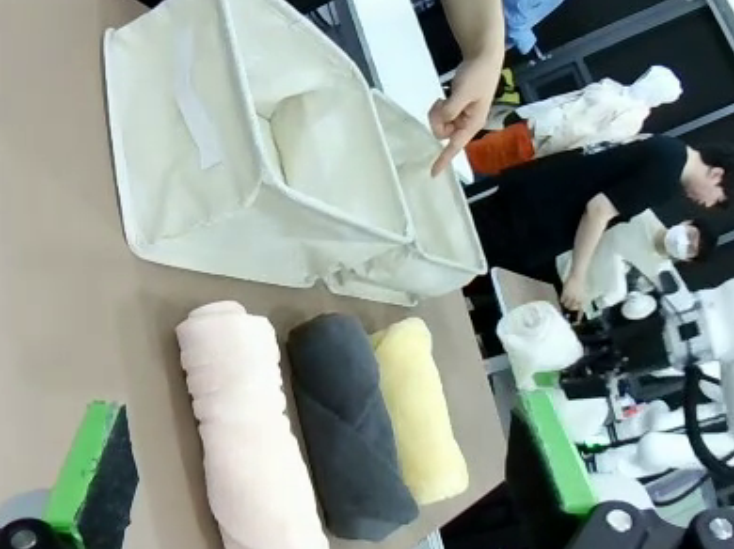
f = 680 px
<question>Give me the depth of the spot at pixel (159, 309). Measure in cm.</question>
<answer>Approximately 50.2cm.</answer>
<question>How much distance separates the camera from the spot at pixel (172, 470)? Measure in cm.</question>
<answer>Approximately 45.7cm.</answer>
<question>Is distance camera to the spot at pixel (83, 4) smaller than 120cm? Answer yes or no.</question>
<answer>Yes.</answer>
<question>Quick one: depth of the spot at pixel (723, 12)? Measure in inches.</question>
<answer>Approximately 142.1in.</answer>
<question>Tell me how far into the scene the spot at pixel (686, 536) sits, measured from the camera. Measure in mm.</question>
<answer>Approximately 102mm.</answer>
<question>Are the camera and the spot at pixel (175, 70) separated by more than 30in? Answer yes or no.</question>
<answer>No.</answer>
